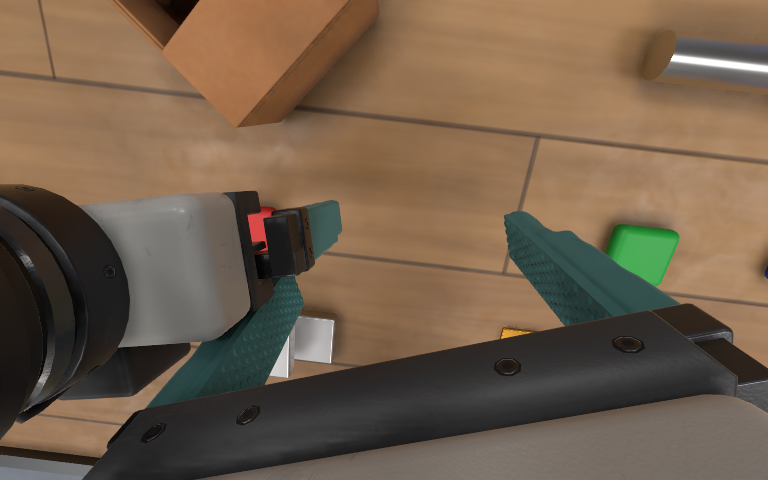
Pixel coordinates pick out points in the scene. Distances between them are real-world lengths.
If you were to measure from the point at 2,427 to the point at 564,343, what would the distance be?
0.392 ft

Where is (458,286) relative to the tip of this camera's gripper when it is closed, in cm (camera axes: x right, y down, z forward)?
(7.2, 3.8, 19.5)

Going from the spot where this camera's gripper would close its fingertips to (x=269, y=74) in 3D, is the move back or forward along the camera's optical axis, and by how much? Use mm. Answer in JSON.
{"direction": "forward", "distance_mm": 45}

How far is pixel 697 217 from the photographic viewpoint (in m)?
0.34

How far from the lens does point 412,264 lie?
374 millimetres

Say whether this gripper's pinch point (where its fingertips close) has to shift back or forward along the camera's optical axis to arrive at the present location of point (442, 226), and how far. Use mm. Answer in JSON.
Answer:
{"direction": "forward", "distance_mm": 173}

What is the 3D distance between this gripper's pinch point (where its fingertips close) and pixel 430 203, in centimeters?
17.6

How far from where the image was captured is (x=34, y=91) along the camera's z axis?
331 mm

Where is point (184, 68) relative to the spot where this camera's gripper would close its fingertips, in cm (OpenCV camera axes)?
(-13.6, -12.2, 4.6)

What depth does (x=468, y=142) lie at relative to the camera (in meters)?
0.33

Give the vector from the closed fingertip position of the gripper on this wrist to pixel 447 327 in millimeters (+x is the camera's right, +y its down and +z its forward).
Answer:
(63, 86, 213)

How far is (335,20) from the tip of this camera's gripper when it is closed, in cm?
15.6

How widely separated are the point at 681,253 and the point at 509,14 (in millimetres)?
284

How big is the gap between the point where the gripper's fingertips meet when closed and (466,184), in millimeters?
184

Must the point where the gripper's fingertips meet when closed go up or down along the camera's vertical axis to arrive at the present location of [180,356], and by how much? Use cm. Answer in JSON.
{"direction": "down", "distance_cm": 3.8}

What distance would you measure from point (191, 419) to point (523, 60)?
33.7 centimetres

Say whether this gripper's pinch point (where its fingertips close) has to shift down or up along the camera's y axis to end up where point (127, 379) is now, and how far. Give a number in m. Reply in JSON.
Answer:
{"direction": "down", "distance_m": 0.038}

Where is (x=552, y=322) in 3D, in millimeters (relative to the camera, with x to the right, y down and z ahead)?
(184, 90, 390)

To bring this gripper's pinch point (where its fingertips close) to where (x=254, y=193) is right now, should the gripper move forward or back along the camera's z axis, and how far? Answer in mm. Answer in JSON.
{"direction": "back", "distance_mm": 39}

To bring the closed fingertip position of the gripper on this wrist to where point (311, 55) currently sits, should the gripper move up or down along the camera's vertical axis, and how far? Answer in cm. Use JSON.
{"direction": "up", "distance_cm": 13.5}
